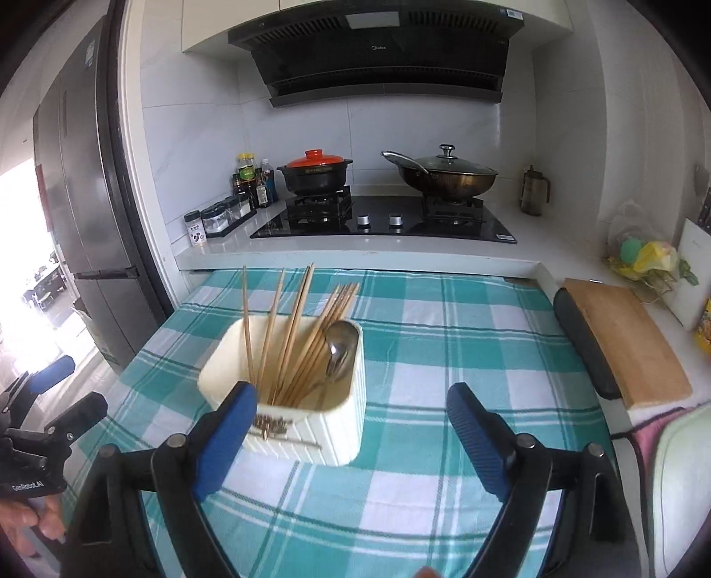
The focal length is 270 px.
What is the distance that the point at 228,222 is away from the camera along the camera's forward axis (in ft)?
2.767

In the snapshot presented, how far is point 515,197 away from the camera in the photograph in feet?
3.070

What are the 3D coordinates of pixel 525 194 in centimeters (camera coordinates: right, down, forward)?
(68.4, -44.0, 83.9)

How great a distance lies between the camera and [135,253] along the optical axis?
66.4cm

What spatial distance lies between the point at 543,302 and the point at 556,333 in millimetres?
104

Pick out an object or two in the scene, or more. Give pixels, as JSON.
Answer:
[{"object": "holder", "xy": [311, 400]}, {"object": "wooden cutting board", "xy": [622, 338]}]

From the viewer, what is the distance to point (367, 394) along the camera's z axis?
37.0 centimetres

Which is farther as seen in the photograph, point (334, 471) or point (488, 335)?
point (488, 335)

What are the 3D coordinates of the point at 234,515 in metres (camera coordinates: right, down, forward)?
(-0.134, 0.241, 0.226)

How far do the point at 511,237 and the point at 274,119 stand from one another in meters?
1.032

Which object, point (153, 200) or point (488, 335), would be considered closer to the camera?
point (488, 335)

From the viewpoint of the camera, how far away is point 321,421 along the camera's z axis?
0.715ft

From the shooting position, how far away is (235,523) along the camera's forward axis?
217mm

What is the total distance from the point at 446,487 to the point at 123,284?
1.168m

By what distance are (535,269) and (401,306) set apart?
0.356 m

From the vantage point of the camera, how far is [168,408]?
35.0cm

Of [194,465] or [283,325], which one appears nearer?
[194,465]

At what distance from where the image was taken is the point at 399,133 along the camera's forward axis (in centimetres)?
91.1
